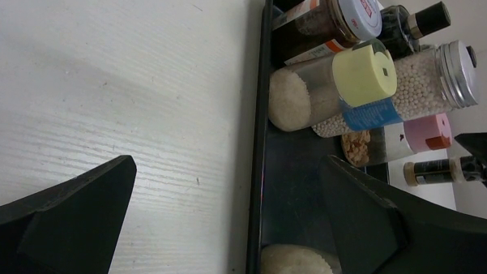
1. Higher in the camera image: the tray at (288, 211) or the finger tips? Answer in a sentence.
In the camera image, the finger tips appear higher than the tray at (288, 211).
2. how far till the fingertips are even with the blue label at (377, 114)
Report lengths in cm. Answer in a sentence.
Looking down the gripper's axis, the fingertips are behind the blue label at (377, 114) by 11.9 centimeters.
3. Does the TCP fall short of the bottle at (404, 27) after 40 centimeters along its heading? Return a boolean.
False
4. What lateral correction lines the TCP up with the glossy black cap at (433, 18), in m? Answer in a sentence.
I need to move sideways to line up with the glossy black cap at (433, 18), and the move is 0.190 meters to the right.
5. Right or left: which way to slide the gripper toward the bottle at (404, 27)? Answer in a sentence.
From the hand's current position, the bottle at (404, 27) is to the right.
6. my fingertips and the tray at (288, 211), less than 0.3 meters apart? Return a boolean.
True
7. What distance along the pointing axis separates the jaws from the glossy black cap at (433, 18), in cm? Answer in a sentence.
In the gripper's forward direction, the gap from the tips to the glossy black cap at (433, 18) measures 18.3 centimeters.
